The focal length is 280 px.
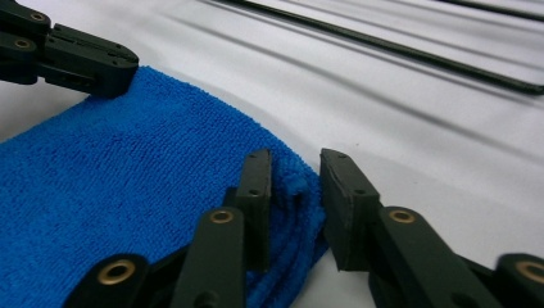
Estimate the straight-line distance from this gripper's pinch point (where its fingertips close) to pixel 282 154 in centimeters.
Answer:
2.0

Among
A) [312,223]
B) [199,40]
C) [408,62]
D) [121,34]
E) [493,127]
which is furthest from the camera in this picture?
[121,34]

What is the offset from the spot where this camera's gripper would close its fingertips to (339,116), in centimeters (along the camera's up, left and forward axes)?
(2.4, -2.2, 1.3)

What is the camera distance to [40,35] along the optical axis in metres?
0.132

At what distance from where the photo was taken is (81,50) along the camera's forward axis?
137mm

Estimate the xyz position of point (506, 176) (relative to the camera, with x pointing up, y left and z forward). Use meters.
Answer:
(-0.008, -0.084, 0.099)

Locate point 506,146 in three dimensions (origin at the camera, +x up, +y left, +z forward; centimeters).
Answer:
(0.3, -8.8, 10.3)

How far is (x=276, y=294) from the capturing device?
0.080 meters

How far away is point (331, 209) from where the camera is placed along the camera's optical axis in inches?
3.18

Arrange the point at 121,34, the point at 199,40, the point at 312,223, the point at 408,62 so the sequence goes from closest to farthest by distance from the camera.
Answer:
the point at 312,223 → the point at 408,62 → the point at 199,40 → the point at 121,34

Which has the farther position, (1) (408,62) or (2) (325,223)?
(1) (408,62)

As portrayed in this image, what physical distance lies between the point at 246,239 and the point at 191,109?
0.073 metres

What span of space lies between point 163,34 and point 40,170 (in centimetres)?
11.3

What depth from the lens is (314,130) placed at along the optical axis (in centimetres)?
12.6

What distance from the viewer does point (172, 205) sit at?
0.319 feet

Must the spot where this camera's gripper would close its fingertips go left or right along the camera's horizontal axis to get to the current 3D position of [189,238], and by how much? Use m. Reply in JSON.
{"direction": "left", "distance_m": 0.036}

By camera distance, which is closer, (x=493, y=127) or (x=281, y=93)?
(x=493, y=127)

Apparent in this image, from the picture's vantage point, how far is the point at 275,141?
9.8 cm

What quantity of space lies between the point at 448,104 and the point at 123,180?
0.440ft

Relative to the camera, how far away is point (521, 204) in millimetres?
94

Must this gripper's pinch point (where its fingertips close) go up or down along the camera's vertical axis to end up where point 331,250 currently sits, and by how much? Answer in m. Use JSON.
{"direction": "down", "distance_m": 0.024}

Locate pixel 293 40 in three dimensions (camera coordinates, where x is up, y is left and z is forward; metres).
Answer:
(0.062, -0.012, 0.152)

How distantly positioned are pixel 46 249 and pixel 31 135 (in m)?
0.061

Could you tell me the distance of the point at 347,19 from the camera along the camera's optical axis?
149 millimetres

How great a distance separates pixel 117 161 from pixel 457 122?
0.138 metres

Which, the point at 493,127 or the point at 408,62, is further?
the point at 408,62

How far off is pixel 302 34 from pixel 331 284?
125 mm
